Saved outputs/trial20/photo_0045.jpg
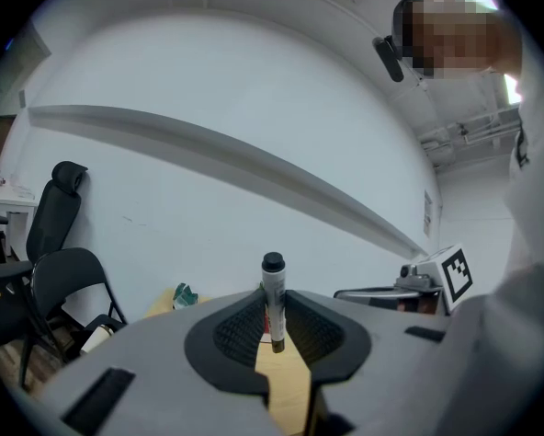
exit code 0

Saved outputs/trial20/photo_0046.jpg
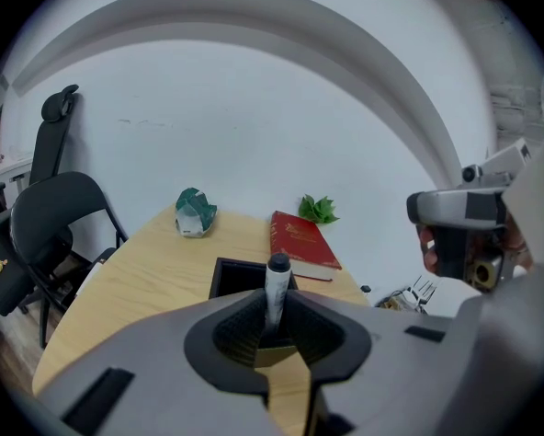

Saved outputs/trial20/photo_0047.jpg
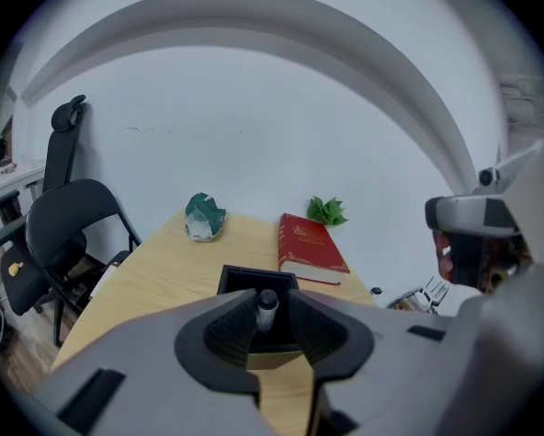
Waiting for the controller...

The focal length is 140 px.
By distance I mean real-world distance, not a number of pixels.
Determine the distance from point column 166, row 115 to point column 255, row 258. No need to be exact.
approximately 0.58 metres

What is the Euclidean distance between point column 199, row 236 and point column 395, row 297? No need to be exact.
approximately 1.72 metres

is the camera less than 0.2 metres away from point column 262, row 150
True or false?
false

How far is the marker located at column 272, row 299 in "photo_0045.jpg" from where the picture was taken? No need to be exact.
approximately 0.10 metres

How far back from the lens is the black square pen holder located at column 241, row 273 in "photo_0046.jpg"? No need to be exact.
approximately 0.15 metres

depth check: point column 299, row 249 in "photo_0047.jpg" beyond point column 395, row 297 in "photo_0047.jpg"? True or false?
false

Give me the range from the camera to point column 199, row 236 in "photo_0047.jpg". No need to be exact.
approximately 0.32 metres

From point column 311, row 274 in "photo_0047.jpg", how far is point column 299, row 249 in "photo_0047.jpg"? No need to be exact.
approximately 0.07 metres

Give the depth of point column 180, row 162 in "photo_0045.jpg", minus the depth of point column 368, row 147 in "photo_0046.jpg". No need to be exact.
0.14 metres

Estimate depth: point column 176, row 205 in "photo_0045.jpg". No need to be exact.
approximately 0.61 metres

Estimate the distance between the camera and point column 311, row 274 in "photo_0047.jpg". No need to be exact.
approximately 0.31 metres

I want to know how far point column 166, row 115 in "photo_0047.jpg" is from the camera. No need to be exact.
approximately 0.37 metres

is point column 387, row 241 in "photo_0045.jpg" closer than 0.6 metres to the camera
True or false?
false

